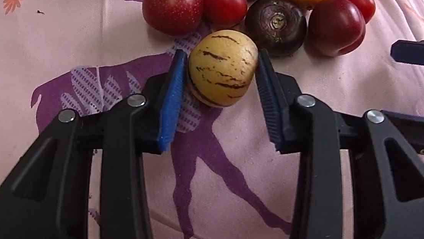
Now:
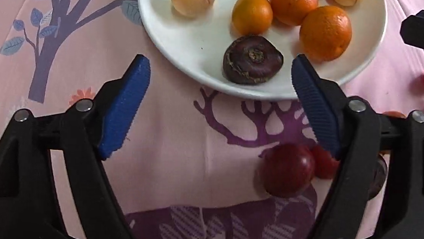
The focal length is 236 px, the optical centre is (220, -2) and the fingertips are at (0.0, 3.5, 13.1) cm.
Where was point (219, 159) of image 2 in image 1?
[116, 15]
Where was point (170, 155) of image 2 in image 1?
[73, 18]
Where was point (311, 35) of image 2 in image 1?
out of view
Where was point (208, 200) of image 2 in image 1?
[104, 56]
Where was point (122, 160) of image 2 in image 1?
[31, 32]
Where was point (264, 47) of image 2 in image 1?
out of view
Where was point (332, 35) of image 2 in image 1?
out of view
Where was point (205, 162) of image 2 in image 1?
[102, 18]
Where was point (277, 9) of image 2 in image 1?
out of view
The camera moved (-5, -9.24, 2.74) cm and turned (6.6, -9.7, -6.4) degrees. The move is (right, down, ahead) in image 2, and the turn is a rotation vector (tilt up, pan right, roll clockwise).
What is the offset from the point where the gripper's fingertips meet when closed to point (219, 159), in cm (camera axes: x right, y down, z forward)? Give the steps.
In image 1: (116, 15)
Lens distortion: too large to triangulate
Depth by eye ≈ 14.2 cm
Right of the camera ≈ -0.1 cm
Down from the camera ≈ 11.6 cm
From the fingertips = (right, down, depth) - fingertips = (-0.1, 11.6, 14.2) - (0.0, 3.5, 13.1) = (-0.1, 8.1, 1.1) cm
Between the fingers? no
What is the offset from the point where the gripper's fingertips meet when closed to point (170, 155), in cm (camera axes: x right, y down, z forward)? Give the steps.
In image 1: (73, 18)
Lens distortion: too large to triangulate
Depth by eye ≈ 14.3 cm
Right of the camera ≈ -3.7 cm
Down from the camera ≈ 11.5 cm
From the fingertips = (right, down, depth) - fingertips = (-3.7, 11.5, 14.3) - (0.0, 3.5, 13.1) = (-3.7, 8.0, 1.2) cm
Between the fingers? no
